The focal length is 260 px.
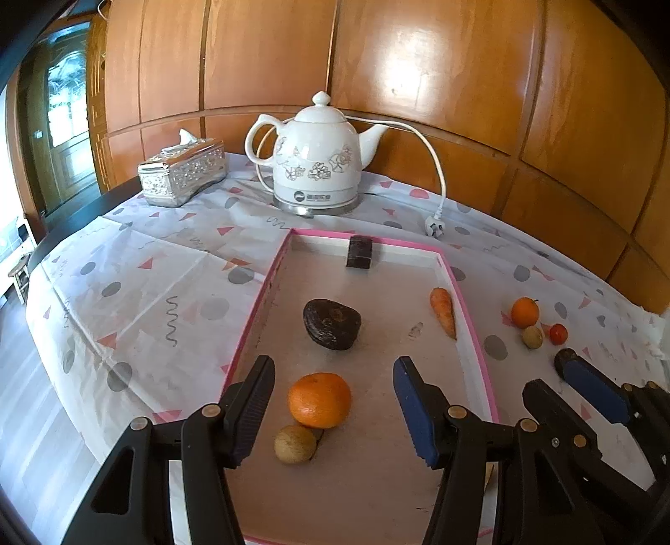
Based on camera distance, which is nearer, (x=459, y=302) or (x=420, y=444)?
(x=420, y=444)

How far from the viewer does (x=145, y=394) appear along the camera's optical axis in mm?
152

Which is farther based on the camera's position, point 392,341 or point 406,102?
point 406,102

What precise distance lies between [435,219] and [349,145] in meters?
0.170

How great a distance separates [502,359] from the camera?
21.0 cm

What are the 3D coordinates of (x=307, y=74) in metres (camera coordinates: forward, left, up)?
(0.383, 0.050, 0.441)

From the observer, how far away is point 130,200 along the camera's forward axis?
0.435 m

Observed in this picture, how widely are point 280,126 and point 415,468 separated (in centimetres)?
44.7

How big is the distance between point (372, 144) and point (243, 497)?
0.444 meters

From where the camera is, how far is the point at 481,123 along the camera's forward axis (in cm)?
33.0

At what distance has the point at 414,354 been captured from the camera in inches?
8.19

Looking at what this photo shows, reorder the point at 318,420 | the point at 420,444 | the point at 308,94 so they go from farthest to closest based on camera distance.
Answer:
the point at 308,94 → the point at 318,420 → the point at 420,444

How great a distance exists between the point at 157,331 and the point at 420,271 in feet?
0.963

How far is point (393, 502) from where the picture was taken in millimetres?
119

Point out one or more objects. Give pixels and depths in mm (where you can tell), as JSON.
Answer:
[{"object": "pink-rimmed tray", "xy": [469, 310]}, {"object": "white floral kettle", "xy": [316, 162], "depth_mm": 328}, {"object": "small tan fruit", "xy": [294, 445], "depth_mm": 128}, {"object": "silver tissue box", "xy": [182, 174], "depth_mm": 378}, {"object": "dark wrinkled fruit", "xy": [332, 324], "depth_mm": 193}, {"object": "carrot", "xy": [444, 311], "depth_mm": 232}]

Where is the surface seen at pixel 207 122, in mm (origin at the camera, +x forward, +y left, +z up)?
(519, 336, 456)

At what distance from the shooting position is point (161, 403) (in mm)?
150

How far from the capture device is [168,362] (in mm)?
179
